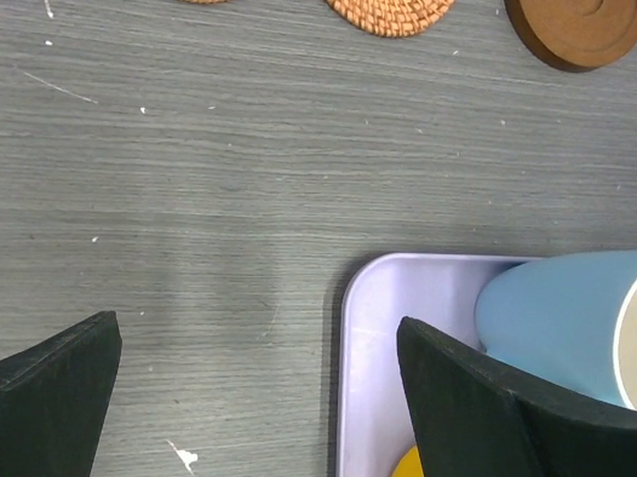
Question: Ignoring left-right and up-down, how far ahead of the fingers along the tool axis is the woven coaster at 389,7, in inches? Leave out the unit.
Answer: 8.5

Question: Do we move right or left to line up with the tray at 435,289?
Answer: right

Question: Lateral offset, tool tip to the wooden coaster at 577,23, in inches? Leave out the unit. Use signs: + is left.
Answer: -8.1

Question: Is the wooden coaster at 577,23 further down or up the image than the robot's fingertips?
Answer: Up.

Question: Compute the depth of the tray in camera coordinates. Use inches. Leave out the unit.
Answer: 11.5

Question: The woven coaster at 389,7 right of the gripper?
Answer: Yes.

